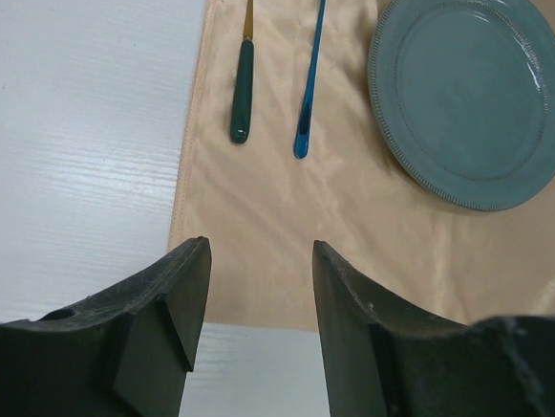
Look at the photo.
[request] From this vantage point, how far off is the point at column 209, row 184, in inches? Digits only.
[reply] 11.0
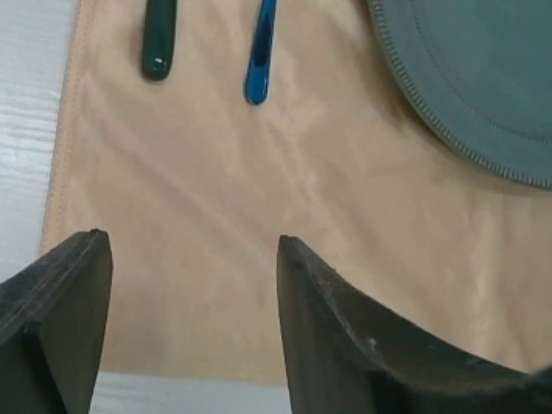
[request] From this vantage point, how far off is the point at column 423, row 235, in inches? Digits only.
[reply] 13.0
